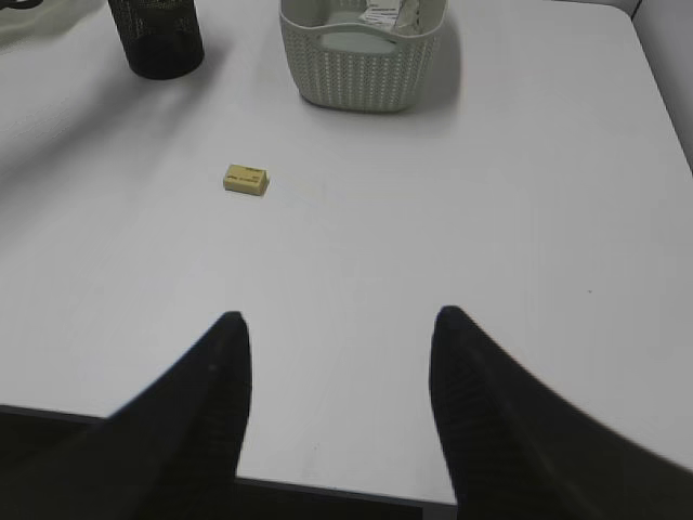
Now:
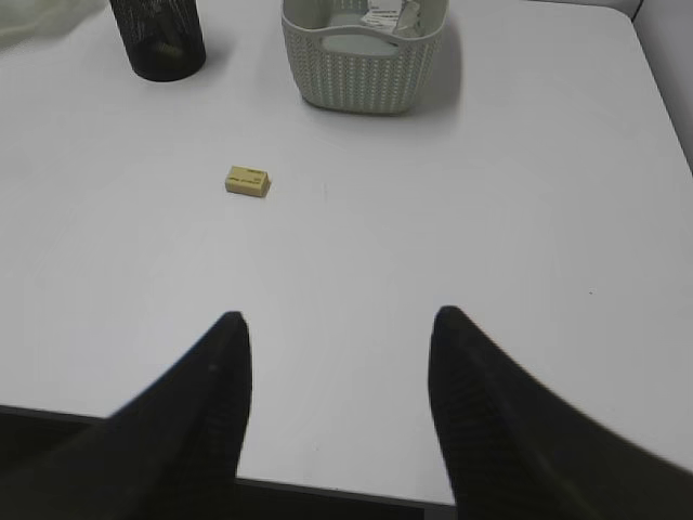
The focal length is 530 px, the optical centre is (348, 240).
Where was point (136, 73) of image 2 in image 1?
[134, 71]
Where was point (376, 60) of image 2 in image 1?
[374, 57]
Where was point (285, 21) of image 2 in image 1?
[283, 18]
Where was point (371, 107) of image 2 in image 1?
[370, 105]
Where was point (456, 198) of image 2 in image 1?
[455, 197]
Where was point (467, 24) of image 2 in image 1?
[466, 22]
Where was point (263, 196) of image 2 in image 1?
[261, 194]
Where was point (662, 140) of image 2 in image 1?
[661, 138]
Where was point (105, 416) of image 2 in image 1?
[106, 416]
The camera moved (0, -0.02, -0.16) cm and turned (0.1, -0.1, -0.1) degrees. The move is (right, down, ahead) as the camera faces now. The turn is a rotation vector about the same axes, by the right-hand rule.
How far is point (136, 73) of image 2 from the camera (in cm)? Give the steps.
Match in image 1: (134, 71)
Lens distortion: small
With the camera's turn undone = (134, 71) rotated by (-0.1, 0.1, 0.1) degrees = (135, 72)
Disparity in x = 135 − 136 = -1 px, too small to triangulate
Depth by eye ≈ 54.4 cm
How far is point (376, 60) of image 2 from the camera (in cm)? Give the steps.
Match in image 1: (374, 57)
Lens distortion: small
With the camera's turn undone = (374, 57) rotated by (-0.1, 0.1, 0.1) degrees = (375, 58)
Disparity in y = 58 − 60 = -2 px, too small to triangulate
Depth by eye ≈ 45.4 cm
